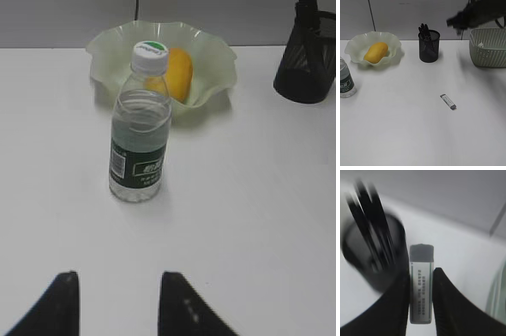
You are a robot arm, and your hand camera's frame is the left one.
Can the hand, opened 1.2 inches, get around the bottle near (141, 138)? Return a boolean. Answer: false
